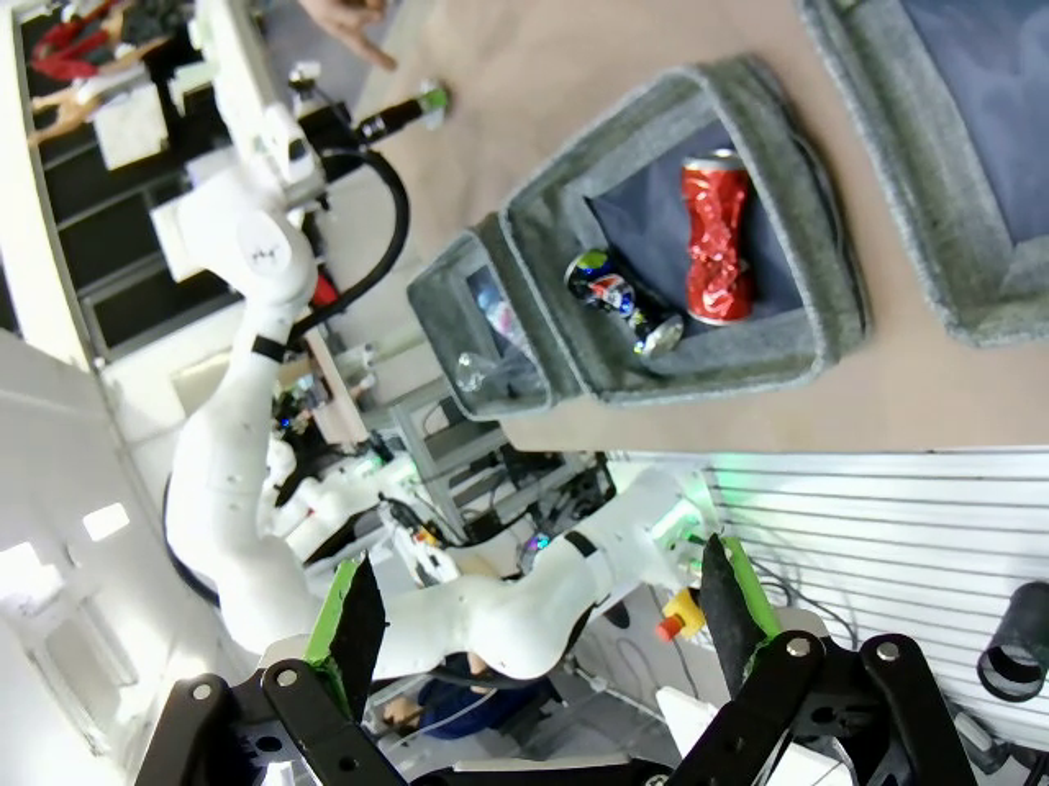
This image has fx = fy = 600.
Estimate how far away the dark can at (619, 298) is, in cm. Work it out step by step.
Real size ~ 12.0 cm
Endpoints: (576, 259), (672, 347)
Size in pixels = sqrt((672 - 576)**2 + (347 - 259)**2) = 130 px
Depth = focal length * real size / size in pixels = 600 * 12.0 / 130 = 55.4 cm
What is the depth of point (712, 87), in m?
0.309
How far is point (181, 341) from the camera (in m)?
5.267
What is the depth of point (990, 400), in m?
0.308
